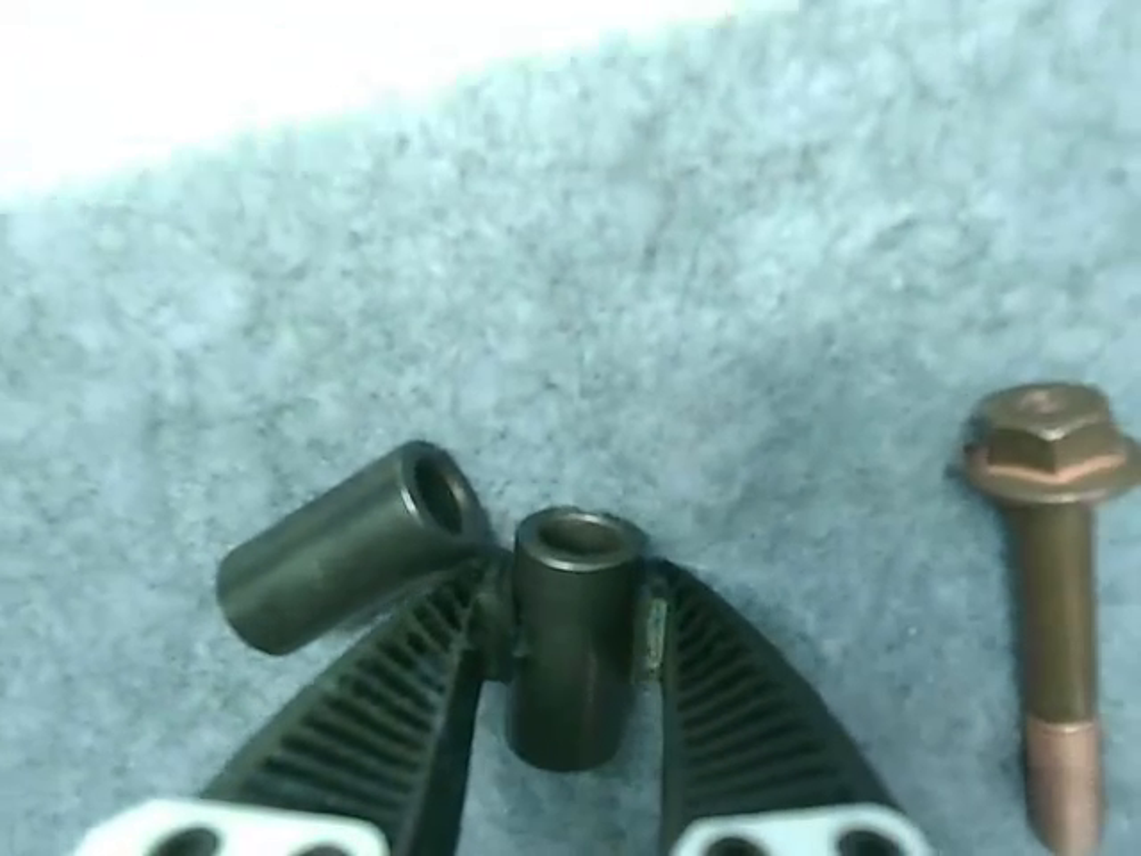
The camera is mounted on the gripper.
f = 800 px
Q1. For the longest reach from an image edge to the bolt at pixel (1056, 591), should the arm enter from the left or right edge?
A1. Left.

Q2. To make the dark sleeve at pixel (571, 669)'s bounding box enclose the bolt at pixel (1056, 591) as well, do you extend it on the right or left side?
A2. Right.

